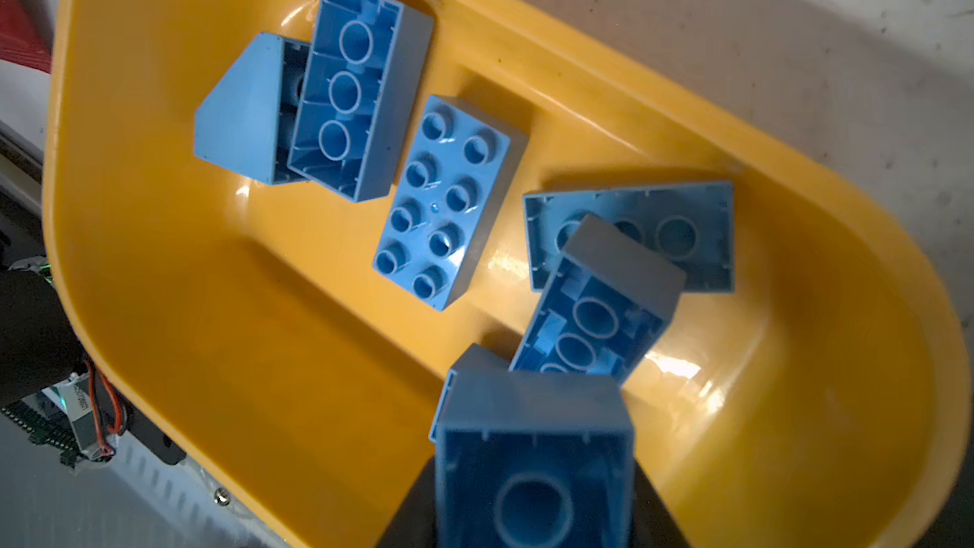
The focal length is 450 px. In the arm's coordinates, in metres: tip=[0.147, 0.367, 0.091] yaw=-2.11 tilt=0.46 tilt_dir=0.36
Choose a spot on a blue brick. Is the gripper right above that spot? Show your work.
Blue brick: at (530, 493)
Where the gripper would land: (525, 476)
Error right in the image ~ 0.008 m
Error up in the image ~ 0.012 m (as if seen from straight overhead; perspective puts the point's pixel below the landing spot)
Image right, in the arm's axes = (cos(yaw), sin(yaw)) = (cos(-2.11), sin(-2.11)) = (-0.513, -0.858)
Image up, in the arm's axes = (-sin(yaw), cos(yaw)) = (0.858, -0.513)
Move = error right * image right + error up * image up = 0.008 * (-0.513, -0.858) + 0.012 * (0.858, -0.513) = (0.006, -0.013) m
Goal = tip + move = (0.147, 0.367) + (0.006, -0.013) = (0.153, 0.354) m
Length of the move = sqrt(0.006**2 + (-0.013)**2) = 0.014 m
Lined up (within 0.02 m)? 0.014 < 0.02, so yes
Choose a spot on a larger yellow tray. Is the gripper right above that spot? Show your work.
Larger yellow tray: at (672, 371)
Where the gripper would land: (525, 476)
Error right in the image ~ 0.026 m
Error up in the image ~ -0.012 m (as if seen from straight overhead; perspective puts the point's pixel above the landing spot)
Image right, in the arm's axes = (cos(yaw), sin(yaw)) = (cos(-2.11), sin(-2.11)) = (-0.513, -0.858)
Image up, in the arm's axes = (-sin(yaw), cos(yaw)) = (0.858, -0.513)
Move = error right * image right + error up * image up = 0.026 * (-0.513, -0.858) + (-0.012) * (0.858, -0.513) = (-0.024, -0.016) m
Goal = tip + move = (0.147, 0.367) + (-0.024, -0.016) = (0.123, 0.351) m
Length of the move = sqrt((-0.024)**2 + (-0.016)**2) = 0.029 m
Lined up (within 0.02 m)? 0.029 >= 0.02, so no
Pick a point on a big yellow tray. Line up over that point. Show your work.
Big yellow tray: at (153, 31)
Where the gripper would land: (525, 476)
Error right in the image ~ -0.141 m
Error up in the image ~ 0.096 m
Image right, in the arm's axes = (cos(yaw), sin(yaw)) = (cos(-2.11), sin(-2.11)) = (-0.513, -0.858)
Image up, in the arm's axes = (-sin(yaw), cos(yaw)) = (0.858, -0.513)
Move = error right * image right + error up * image up = -0.141 * (-0.513, -0.858) + 0.096 * (0.858, -0.513) = (0.155, 0.072) m
Goal = tip + move = (0.147, 0.367) + (0.155, 0.072) = (0.302, 0.439) m
Length of the move = sqrt(0.155**2 + 0.072**2) = 0.171 m
Lined up before the move (within 0.02 m)? 0.171 >= 0.02, so no
